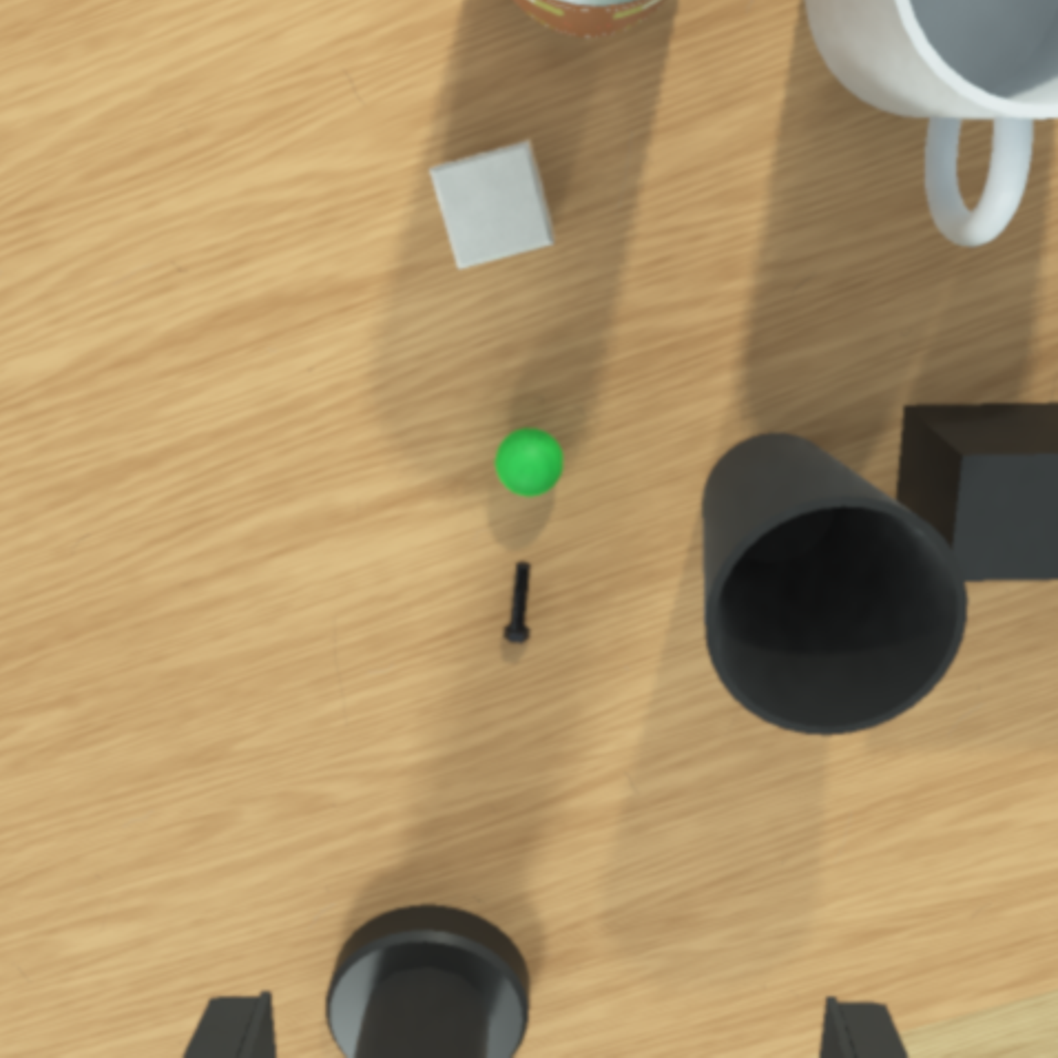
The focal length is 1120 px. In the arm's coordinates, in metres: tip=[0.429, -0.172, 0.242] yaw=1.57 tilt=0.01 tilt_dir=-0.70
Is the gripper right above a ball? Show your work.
Ball: at (530, 461)
Where the gripper would land: (561, 431)
Offset right in the image ~ -0.011 m
Offset up in the image ~ -0.004 m
Image right, in the arm's axes = (cos(yaw), sin(yaw)) = (cos(1.57), sin(1.57)) = (0.001, 1.000)
Image up, in the arm's axes = (-sin(yaw), cos(yaw)) = (-1.000, 0.001)
Move = offset right * image right + offset up * image up = -0.011 * (0.001, 1.000) + (-0.004) * (-1.000, 0.001) = (0.004, -0.011) m
New position = tip + move = (0.429, -0.172) + (0.004, -0.011) = (0.433, -0.183) m
Distance to move = sqrt(0.004**2 + (-0.011)**2) = 0.012 m
Lined up (within 0.02 m)? 0.012 < 0.02, so yes
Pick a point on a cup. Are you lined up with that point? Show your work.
Cup: at (822, 589)
Where the gripper would land: (561, 431)
Offset right in the image ~ 0.095 m
Offset up in the image ~ -0.049 m
Image right, in the arm's axes = (cos(yaw), sin(yaw)) = (cos(1.57), sin(1.57)) = (0.001, 1.000)
Image up, in the arm's axes = (-sin(yaw), cos(yaw)) = (-1.000, 0.001)
Move = offset right * image right + offset up * image up = 0.095 * (0.001, 1.000) + (-0.049) * (-1.000, 0.001) = (0.049, 0.095) m
New position = tip + move = (0.429, -0.172) + (0.049, 0.095) = (0.478, -0.077) m
Distance to move = sqrt(0.049**2 + 0.095**2) = 0.107 m
Lined up (within 0.02 m)? 0.107 >= 0.02, so no
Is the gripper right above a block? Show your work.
Block: at (494, 204)
Where the gripper would land: (561, 431)
Offset right in the image ~ -0.023 m
Offset up in the image ~ 0.084 m
Image right, in the arm's axes = (cos(yaw), sin(yaw)) = (cos(1.57), sin(1.57)) = (0.001, 1.000)
Image up, in the arm's axes = (-sin(yaw), cos(yaw)) = (-1.000, 0.001)
Move = offset right * image right + offset up * image up = -0.023 * (0.001, 1.000) + 0.084 * (-1.000, 0.001) = (-0.084, -0.023) m
New position = tip + move = (0.429, -0.172) + (-0.084, -0.023) = (0.345, -0.195) m
Distance to move = sqrt((-0.084)**2 + (-0.023)**2) = 0.087 m
Lined up (within 0.02 m)? 0.087 >= 0.02, so no
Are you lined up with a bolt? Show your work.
Bolt: at (519, 607)
Where the gripper would land: (561, 431)
Offset right in the image ~ -0.016 m
Offset up in the image ~ -0.069 m
Image right, in the arm's axes = (cos(yaw), sin(yaw)) = (cos(1.57), sin(1.57)) = (0.001, 1.000)
Image up, in the arm's axes = (-sin(yaw), cos(yaw)) = (-1.000, 0.001)
Move = offset right * image right + offset up * image up = -0.016 * (0.001, 1.000) + (-0.069) * (-1.000, 0.001) = (0.069, -0.016) m
New position = tip + move = (0.429, -0.172) + (0.069, -0.016) = (0.498, -0.188) m
Distance to move = sqrt(0.069**2 + (-0.016)**2) = 0.071 m
Lined up (within 0.02 m)? 0.071 >= 0.02, so no
